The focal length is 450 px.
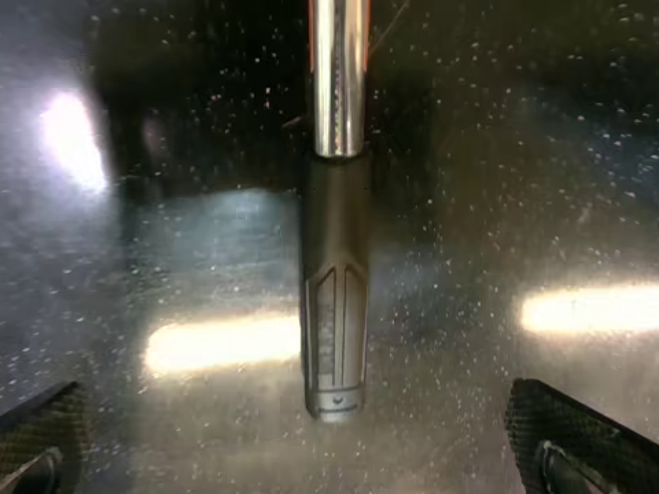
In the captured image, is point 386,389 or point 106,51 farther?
point 386,389

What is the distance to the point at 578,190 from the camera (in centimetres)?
11.2

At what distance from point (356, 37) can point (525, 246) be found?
0.07 metres

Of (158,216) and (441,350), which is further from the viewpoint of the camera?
(441,350)

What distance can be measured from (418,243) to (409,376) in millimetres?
49

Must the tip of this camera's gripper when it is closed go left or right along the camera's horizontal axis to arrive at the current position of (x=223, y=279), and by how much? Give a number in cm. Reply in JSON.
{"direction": "left", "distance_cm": 2.0}

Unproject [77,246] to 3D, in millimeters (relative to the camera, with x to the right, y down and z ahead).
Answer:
(-59, 0, 101)

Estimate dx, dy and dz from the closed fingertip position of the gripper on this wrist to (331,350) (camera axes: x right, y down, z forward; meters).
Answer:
(0.007, -0.006, 0.013)

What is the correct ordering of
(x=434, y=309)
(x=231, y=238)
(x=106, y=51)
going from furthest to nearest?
(x=434, y=309) > (x=231, y=238) > (x=106, y=51)

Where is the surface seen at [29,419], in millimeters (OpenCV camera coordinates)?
(-52, 30, 74)

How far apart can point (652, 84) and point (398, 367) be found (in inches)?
3.67

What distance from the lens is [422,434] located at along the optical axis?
0.514 ft

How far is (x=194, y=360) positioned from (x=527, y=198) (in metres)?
0.10

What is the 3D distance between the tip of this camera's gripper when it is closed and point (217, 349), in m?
0.04

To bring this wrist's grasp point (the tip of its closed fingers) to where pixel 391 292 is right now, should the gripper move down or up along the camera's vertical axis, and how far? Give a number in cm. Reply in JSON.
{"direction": "up", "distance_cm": 1.9}

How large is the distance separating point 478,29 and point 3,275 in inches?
4.68

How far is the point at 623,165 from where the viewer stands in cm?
11.0

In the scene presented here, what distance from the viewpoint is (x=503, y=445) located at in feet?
0.54

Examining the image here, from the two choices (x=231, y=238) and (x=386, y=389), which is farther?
(x=386, y=389)

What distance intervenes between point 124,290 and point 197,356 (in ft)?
0.09

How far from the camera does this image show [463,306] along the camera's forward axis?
0.13m

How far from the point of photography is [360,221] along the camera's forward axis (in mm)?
96

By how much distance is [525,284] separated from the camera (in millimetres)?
126

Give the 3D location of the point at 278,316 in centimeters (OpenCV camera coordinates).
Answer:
(-1.4, 1.9, 12.1)

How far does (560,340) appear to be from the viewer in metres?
0.14

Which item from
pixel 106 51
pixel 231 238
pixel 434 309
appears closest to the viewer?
pixel 106 51

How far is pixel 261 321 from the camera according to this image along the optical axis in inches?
4.75
